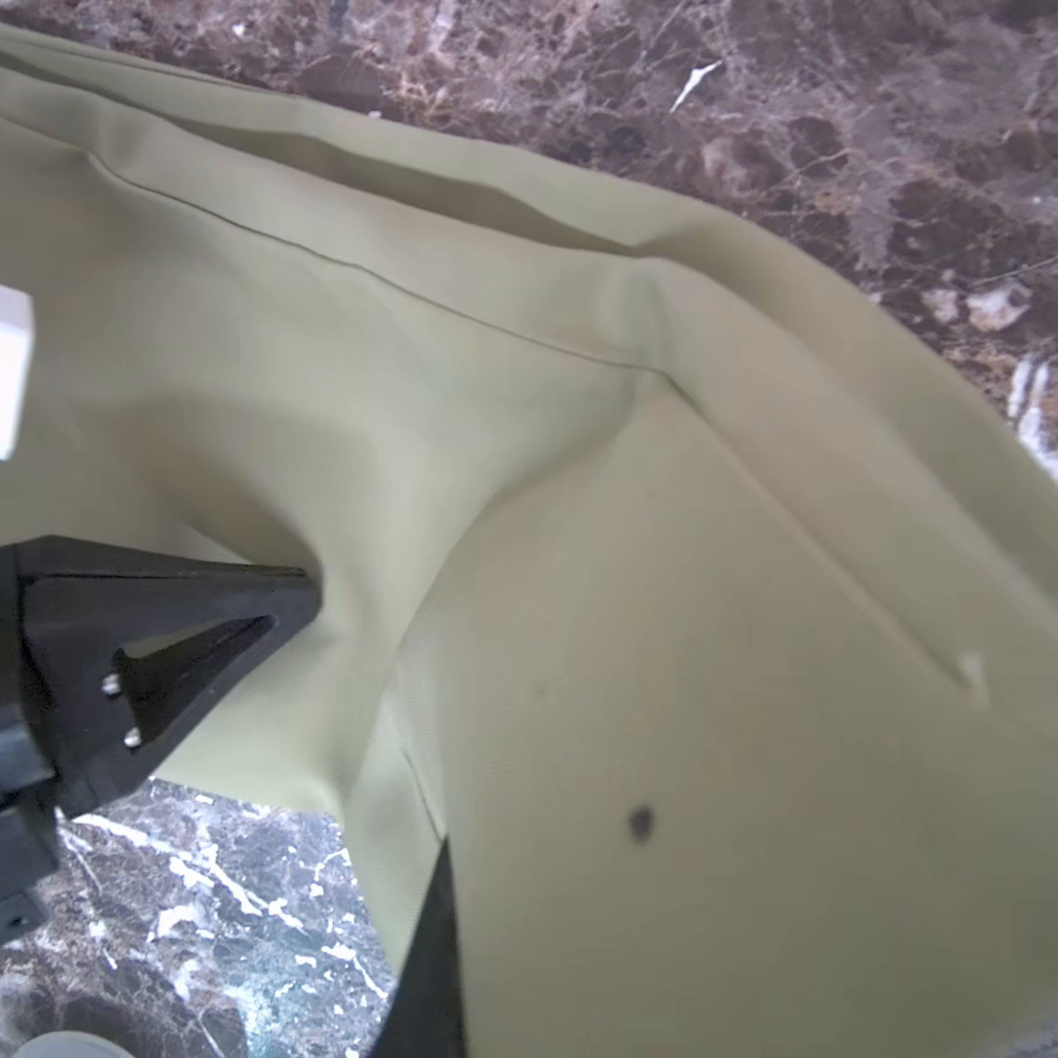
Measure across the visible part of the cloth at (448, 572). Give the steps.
Real size ≈ 25.5 cm
Opposite edges: (245, 798), (758, 229)
Size in the image = √((758 − 245)² + (798 − 229)²) = 766 px
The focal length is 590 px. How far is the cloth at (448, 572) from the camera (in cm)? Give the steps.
Depth = focal length × real size ÷ size in the image = 590 × 25.5 ÷ 766 = 19.6 cm
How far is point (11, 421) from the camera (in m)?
0.126
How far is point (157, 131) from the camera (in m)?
0.199
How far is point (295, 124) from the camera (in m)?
0.195
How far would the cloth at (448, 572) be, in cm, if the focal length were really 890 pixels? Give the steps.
Depth = focal length × real size ÷ size in the image = 890 × 25.5 ÷ 766 = 29.6 cm
